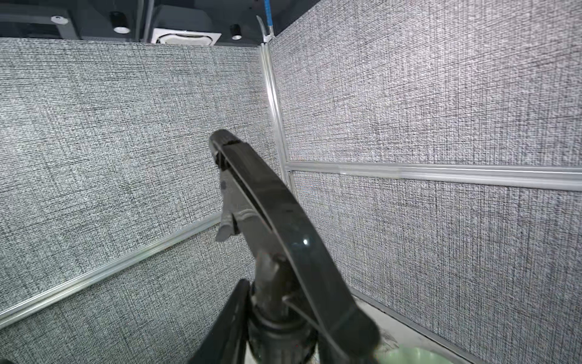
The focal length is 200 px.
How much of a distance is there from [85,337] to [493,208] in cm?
104.8

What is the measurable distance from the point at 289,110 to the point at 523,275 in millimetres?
768

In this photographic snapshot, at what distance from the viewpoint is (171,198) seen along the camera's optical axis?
0.665 m

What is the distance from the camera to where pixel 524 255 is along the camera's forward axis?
41.2 centimetres

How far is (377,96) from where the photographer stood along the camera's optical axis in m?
0.550

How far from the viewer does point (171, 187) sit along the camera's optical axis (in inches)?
26.20

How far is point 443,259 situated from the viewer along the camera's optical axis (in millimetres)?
538

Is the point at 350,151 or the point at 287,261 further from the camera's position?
the point at 350,151

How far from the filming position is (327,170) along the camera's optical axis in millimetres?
747

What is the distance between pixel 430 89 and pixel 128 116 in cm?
78.6

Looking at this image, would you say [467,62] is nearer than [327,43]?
Yes

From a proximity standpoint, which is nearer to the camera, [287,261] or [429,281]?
[287,261]

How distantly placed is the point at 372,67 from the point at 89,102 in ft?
2.465

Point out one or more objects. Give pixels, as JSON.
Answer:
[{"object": "black spray nozzle", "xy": [261, 202]}]

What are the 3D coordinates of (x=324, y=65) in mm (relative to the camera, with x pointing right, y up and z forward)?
(130, 333, 653)

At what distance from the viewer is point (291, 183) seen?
0.942 m

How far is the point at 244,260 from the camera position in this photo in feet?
2.761

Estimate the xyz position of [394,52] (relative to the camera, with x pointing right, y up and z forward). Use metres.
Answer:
(0.267, 0.279, 0.489)
